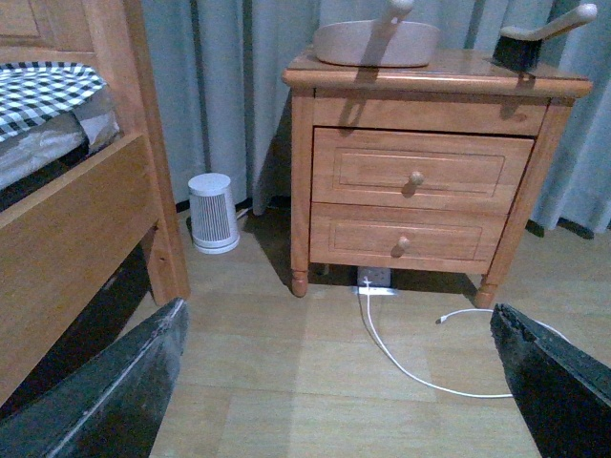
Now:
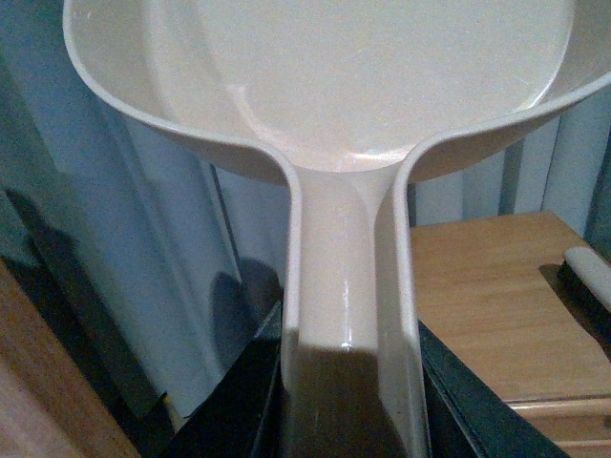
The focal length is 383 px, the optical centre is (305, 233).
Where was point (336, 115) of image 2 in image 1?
out of view
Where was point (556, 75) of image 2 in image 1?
out of view
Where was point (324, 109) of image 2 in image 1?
out of view
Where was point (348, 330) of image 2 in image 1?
out of view
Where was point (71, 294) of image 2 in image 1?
hidden
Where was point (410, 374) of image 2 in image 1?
moved
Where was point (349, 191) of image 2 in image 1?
out of view
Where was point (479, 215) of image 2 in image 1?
hidden
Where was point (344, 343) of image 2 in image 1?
out of view
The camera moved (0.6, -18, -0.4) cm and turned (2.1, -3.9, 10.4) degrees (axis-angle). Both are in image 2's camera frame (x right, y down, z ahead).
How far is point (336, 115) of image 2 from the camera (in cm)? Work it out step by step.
Match in image 1: out of view, so can't triangulate
Estimated depth: about 17.4 cm
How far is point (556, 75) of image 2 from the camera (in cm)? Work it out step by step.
Match in image 1: out of view, so can't triangulate
Estimated depth: about 16.0 cm
